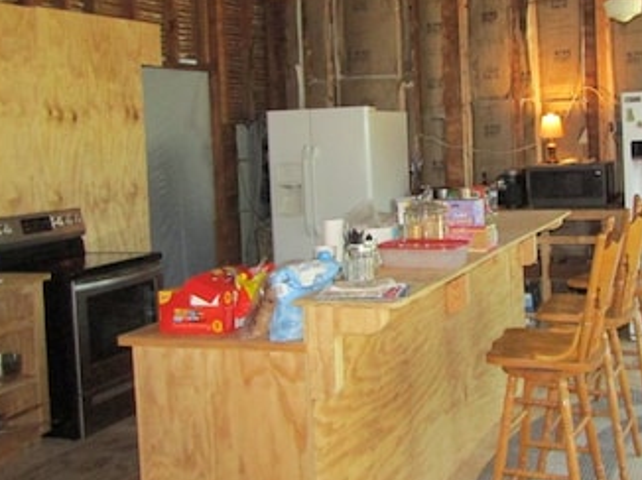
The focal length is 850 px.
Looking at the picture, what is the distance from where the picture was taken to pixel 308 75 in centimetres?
709

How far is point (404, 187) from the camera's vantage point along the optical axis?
6.50m

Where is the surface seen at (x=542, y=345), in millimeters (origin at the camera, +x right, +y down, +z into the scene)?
(797, 381, 3025)

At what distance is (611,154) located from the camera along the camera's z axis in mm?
6052

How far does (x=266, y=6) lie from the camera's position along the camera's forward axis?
7006mm

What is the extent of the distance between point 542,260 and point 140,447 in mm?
3720

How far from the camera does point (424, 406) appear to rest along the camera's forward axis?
3435 mm

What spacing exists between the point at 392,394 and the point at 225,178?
3.81 m

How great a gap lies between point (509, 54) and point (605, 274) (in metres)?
3.85

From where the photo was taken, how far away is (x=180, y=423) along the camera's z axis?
2.80 m

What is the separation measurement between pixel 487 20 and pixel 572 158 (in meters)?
1.26

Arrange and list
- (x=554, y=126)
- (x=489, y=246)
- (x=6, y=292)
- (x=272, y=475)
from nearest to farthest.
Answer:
(x=272, y=475)
(x=489, y=246)
(x=6, y=292)
(x=554, y=126)

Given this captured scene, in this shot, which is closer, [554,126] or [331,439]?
[331,439]

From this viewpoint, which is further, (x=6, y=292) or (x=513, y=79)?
(x=513, y=79)

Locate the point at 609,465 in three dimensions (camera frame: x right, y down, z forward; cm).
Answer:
(122, 96, 356)

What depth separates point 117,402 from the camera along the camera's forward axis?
185 inches

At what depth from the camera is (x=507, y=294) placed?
4.37 meters

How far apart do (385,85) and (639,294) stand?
3.44 m

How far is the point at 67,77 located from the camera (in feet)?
16.9

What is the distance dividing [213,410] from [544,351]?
3.72 ft

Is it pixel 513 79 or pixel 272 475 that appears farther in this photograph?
pixel 513 79

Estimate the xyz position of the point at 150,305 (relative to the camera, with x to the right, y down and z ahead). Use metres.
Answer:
(-0.91, 0.35, 4.89)

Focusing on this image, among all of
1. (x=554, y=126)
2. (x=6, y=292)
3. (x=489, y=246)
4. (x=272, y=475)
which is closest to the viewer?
(x=272, y=475)
